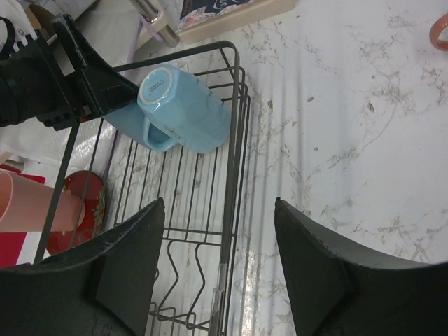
Of the tall salmon-pink ceramic tumbler or the light blue mug located at (176, 110), which would a right-moving sweep hit last?
[A] the tall salmon-pink ceramic tumbler
[B] the light blue mug
=> B
Reading the picture as a north-up map, is the salmon-pink mug located at (436, 31) further south than the tall salmon-pink ceramic tumbler?
[A] yes
[B] no
=> B
If I put my fingers on the left side of the tall salmon-pink ceramic tumbler, from the camera's view, are they between the tall salmon-pink ceramic tumbler and the light blue mug located at (176, 110)?
[A] no
[B] yes
=> A
